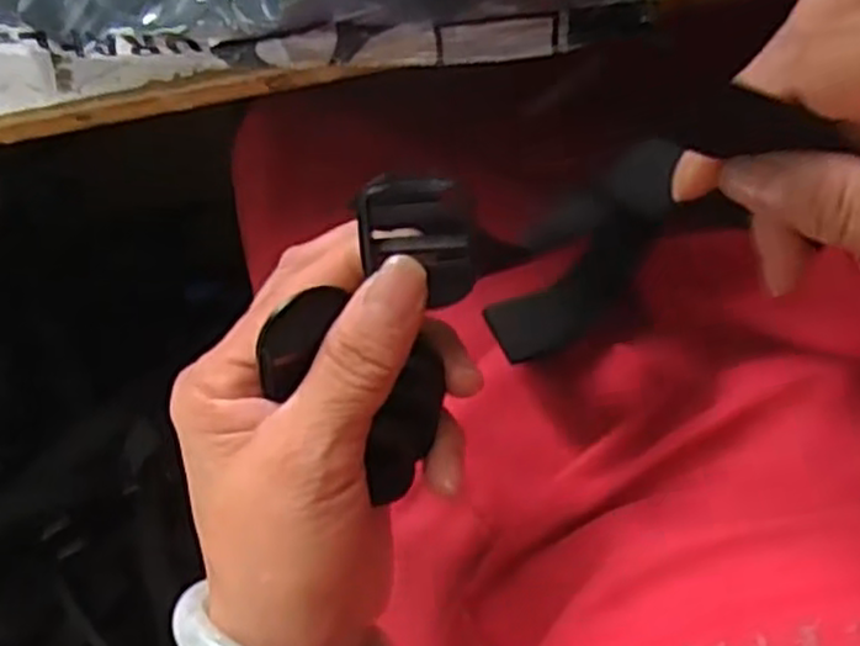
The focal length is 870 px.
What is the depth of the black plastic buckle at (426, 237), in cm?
23.7
